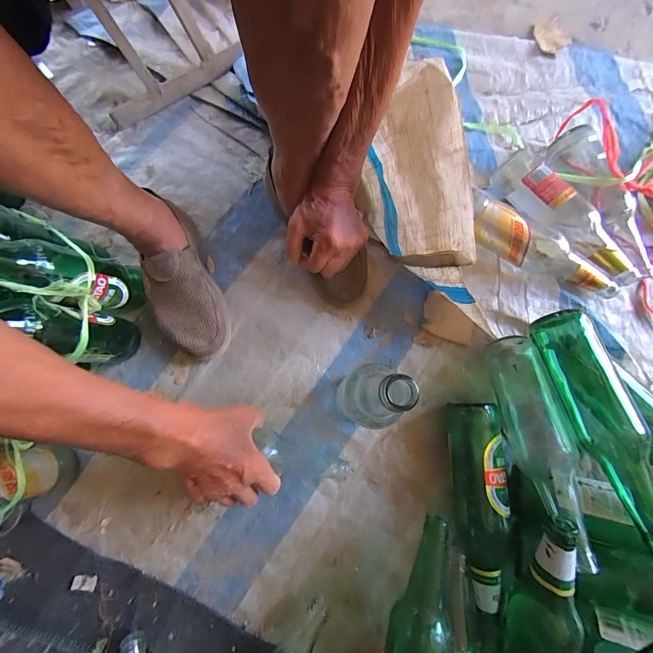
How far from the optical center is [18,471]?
1.278ft

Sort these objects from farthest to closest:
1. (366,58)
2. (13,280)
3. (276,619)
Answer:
(276,619) > (13,280) > (366,58)

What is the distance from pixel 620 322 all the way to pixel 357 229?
0.451 meters

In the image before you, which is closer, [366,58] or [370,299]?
[366,58]

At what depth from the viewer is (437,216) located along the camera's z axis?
41.9 centimetres

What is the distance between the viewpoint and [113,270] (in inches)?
17.66

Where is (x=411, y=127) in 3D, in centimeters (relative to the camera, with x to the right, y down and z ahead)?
(10.6, -24.8, 39.7)

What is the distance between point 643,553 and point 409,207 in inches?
20.56

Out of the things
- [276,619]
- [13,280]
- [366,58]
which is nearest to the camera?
[366,58]

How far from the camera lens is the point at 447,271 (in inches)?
16.63

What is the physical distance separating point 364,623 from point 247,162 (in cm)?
74.2

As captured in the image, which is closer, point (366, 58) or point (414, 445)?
point (366, 58)

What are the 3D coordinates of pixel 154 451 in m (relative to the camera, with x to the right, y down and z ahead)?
(-0.158, 0.115, 0.293)

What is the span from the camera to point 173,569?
0.449m

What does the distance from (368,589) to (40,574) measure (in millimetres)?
459

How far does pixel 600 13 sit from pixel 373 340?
0.913m

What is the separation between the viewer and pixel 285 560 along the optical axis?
1.448 feet

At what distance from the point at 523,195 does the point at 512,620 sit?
2.033 ft

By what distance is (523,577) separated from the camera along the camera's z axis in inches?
15.22

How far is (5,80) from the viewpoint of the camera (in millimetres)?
222

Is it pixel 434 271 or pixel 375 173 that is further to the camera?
pixel 375 173

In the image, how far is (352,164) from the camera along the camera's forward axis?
41.1cm

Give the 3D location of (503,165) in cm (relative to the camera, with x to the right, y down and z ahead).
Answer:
(29.6, -26.9, 53.4)
